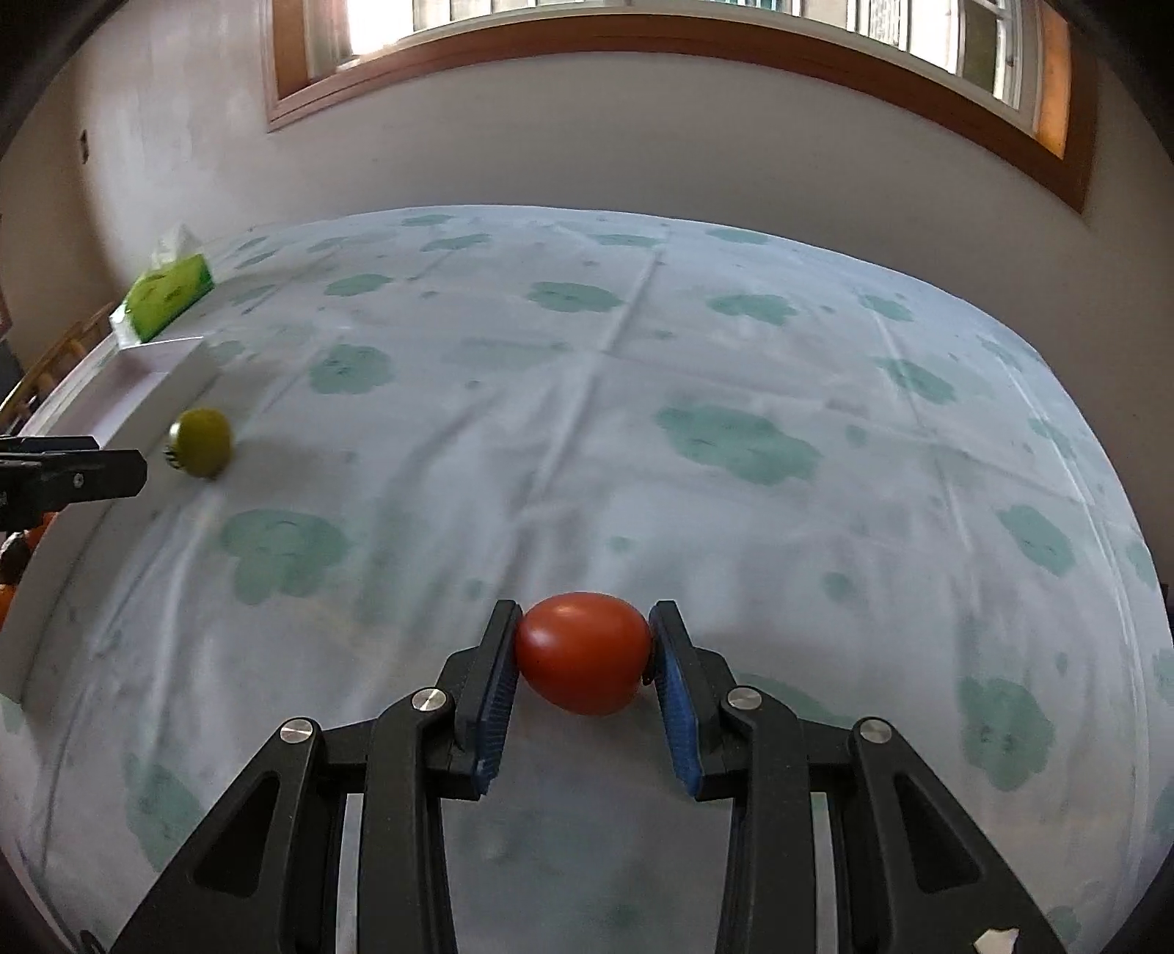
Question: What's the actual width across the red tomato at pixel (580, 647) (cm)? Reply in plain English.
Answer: For the red tomato at pixel (580, 647), the width is 3 cm.

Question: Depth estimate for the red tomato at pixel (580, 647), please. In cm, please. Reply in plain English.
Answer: Along the camera's viewing axis, the red tomato at pixel (580, 647) is 9 cm out.

